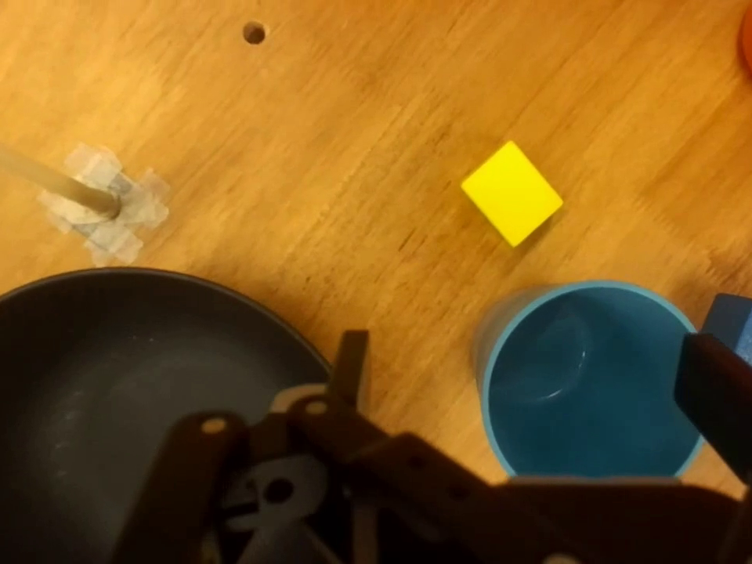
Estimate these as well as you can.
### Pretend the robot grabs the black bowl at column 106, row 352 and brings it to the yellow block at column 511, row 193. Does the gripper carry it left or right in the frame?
right

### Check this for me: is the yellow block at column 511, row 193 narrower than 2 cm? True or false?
false

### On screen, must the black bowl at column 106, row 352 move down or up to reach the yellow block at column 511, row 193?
up

